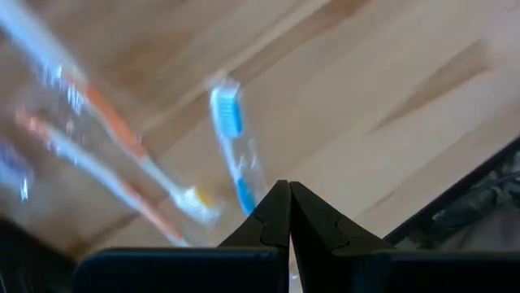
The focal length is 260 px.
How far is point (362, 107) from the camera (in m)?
0.211
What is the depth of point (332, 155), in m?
0.220
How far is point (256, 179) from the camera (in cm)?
20.3
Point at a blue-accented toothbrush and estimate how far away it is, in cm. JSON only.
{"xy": [236, 139], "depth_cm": 18.4}
